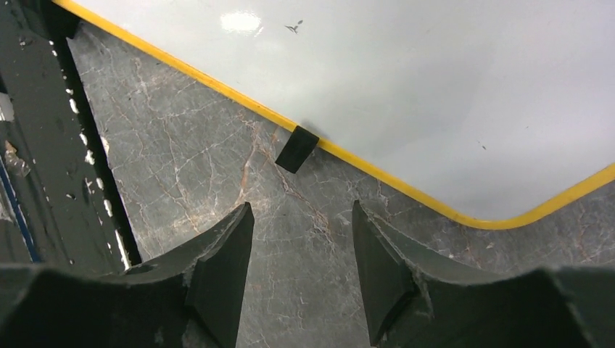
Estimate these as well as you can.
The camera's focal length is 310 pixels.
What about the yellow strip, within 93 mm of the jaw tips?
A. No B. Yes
A
